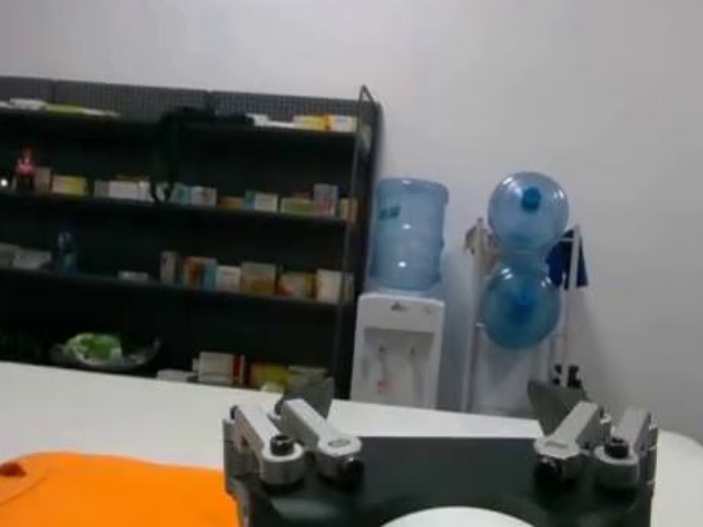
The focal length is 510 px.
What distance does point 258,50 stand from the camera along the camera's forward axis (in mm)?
2227

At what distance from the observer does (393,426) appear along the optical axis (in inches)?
26.58

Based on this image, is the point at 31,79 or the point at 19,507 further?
the point at 31,79

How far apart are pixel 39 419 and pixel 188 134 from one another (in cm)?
174.4

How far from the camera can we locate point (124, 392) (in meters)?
0.753

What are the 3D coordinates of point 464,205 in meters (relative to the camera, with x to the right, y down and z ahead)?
(0.469, -0.238, 2.049)

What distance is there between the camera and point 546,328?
5.189 feet

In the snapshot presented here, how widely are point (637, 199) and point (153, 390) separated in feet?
6.190

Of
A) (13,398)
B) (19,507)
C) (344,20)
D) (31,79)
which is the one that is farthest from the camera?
(31,79)

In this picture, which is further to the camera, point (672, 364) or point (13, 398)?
point (672, 364)

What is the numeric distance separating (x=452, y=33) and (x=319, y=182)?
2.717 feet

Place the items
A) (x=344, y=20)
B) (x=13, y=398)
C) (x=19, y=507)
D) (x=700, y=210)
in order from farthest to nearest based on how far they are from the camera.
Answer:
(x=344, y=20), (x=700, y=210), (x=13, y=398), (x=19, y=507)

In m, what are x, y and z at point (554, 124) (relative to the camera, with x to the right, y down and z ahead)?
(0.825, -0.568, 1.980)

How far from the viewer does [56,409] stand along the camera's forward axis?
2.180 ft

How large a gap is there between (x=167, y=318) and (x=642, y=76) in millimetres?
2206

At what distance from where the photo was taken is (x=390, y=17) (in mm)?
2116

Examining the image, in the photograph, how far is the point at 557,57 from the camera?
197.9 centimetres

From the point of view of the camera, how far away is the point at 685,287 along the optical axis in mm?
1872

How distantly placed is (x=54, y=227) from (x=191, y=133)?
0.781 meters

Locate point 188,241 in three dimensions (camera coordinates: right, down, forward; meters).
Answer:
(-0.692, -0.095, 2.264)

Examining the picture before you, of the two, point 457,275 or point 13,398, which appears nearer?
point 13,398

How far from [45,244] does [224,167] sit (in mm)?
894

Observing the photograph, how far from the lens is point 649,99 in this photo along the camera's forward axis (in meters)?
1.905
